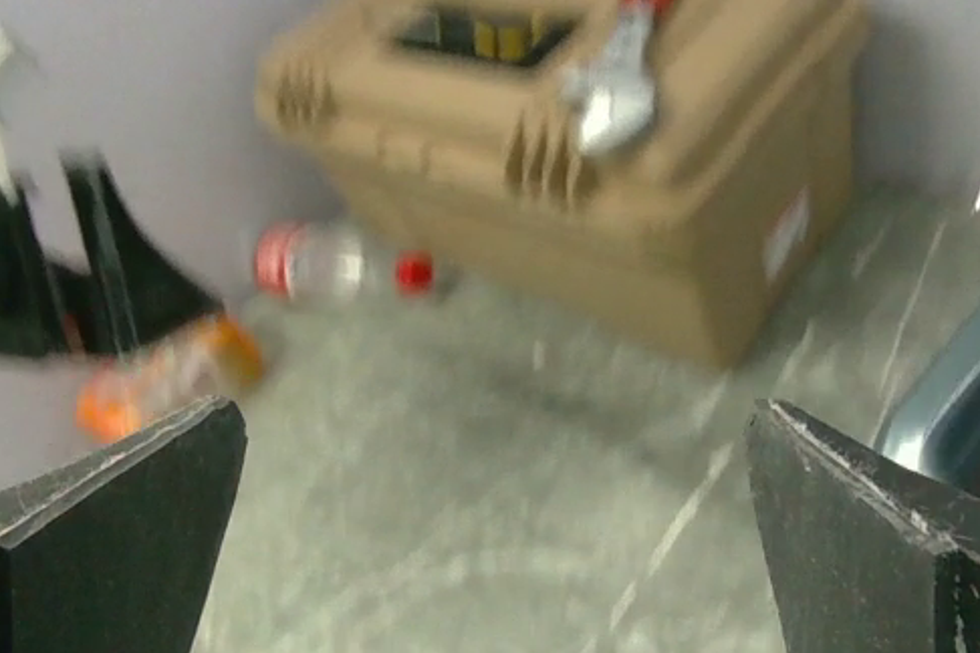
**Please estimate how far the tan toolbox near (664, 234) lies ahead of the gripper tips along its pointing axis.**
Approximately 26 cm.

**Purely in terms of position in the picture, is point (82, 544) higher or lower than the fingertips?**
Lower.

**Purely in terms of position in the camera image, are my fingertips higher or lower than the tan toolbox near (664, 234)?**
Lower.

